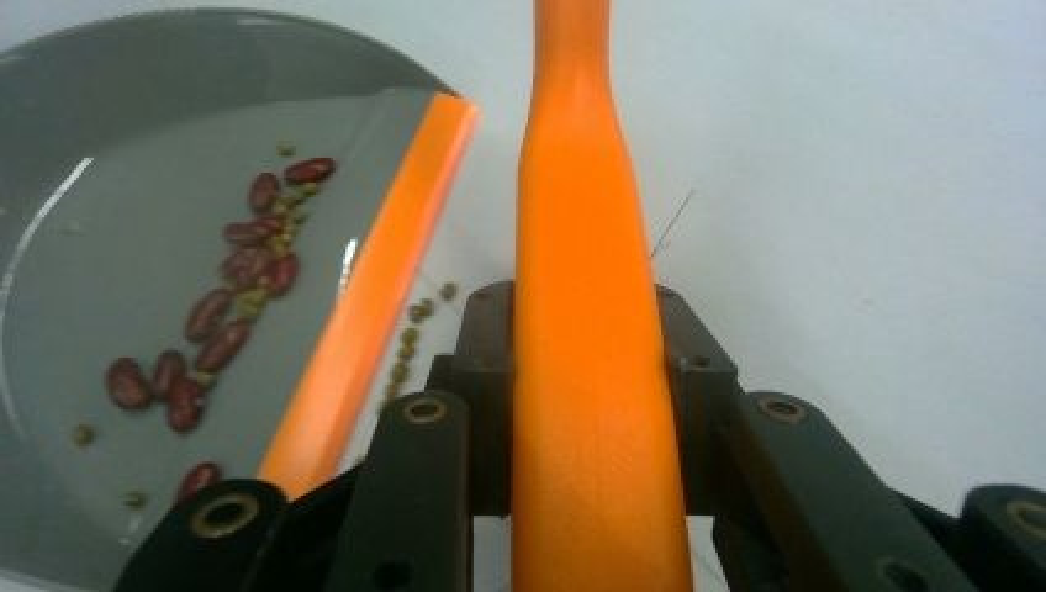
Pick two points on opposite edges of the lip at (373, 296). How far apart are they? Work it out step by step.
Real size ≈ 2.0 cm
Edge pixels: (344, 284), (401, 309)
Size in the image = √((401 - 344)² + (309 - 284)²) = 62 px
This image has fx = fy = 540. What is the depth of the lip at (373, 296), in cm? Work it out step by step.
Depth = focal length · real size / size in the image = 540 · 2.0 / 62 = 17.4 cm
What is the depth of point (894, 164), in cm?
17.5
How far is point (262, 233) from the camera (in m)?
0.183
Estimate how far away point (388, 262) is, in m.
0.172
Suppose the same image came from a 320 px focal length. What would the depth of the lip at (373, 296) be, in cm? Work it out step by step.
Depth = focal length · real size / size in the image = 320 · 2.0 / 62 = 10.3 cm
